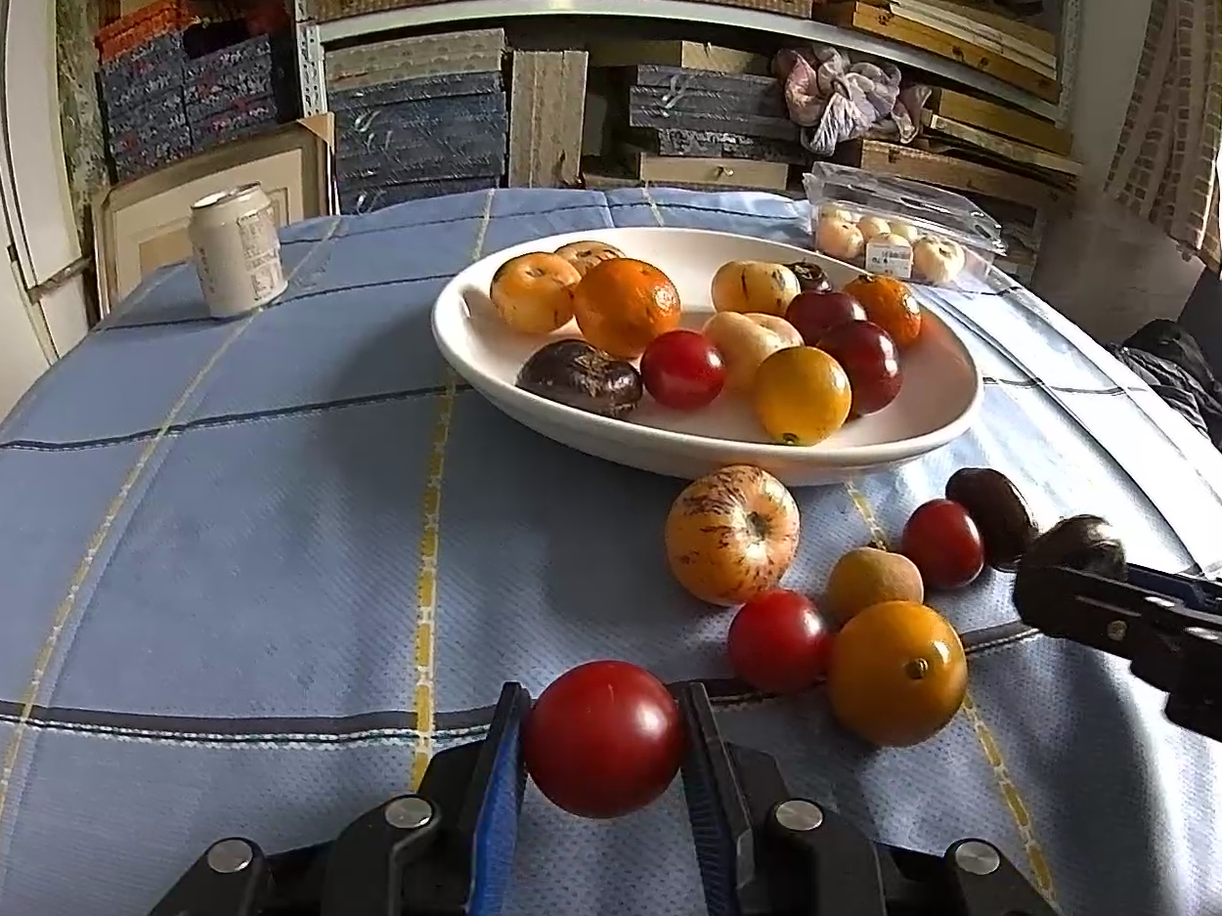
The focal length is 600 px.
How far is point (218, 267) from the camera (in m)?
0.314
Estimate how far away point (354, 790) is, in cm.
13.4
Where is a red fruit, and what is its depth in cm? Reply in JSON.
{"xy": [604, 740], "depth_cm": 10.1}
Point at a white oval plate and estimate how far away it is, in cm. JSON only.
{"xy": [941, 383], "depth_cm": 24.1}
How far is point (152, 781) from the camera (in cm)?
12.6
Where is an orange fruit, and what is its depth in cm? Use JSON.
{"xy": [897, 661], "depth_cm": 12.6}
